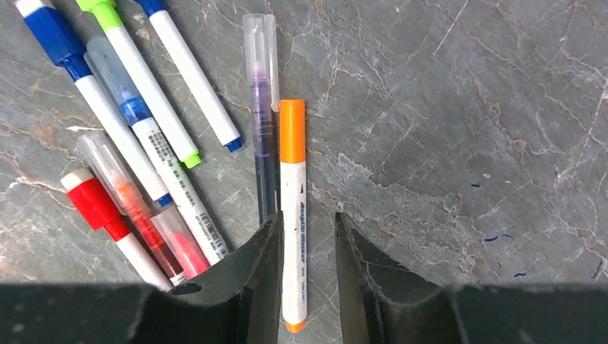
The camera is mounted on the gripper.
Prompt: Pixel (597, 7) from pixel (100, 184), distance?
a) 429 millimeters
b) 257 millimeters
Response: b

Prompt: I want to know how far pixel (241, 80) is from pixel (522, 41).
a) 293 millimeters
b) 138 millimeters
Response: b

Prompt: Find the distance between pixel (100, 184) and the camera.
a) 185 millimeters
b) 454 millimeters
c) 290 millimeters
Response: a

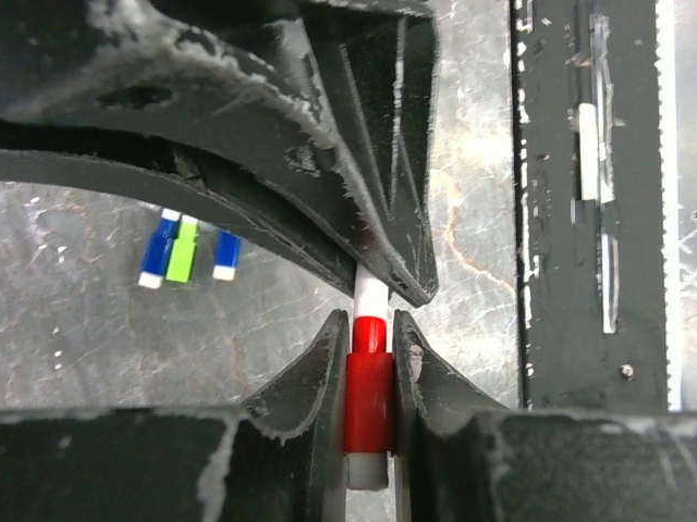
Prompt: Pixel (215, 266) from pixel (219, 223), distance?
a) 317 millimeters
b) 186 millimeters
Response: b

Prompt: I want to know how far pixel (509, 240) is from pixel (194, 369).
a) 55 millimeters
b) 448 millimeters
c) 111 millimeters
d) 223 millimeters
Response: d

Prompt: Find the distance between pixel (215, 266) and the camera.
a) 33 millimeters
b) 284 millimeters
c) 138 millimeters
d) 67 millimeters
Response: b

